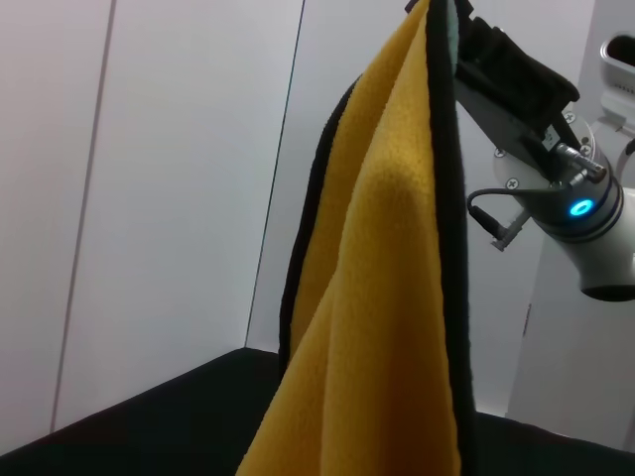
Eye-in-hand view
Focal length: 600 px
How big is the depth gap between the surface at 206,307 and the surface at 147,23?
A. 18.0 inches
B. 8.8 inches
B.
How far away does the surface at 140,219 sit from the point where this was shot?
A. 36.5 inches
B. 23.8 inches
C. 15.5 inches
B.
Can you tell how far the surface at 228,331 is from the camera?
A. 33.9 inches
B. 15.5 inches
A.
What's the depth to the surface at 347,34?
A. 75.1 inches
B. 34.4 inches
B.
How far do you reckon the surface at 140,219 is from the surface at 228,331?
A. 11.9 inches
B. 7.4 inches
A.
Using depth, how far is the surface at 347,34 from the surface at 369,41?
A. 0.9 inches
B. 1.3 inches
B.
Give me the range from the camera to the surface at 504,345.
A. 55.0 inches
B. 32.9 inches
B.
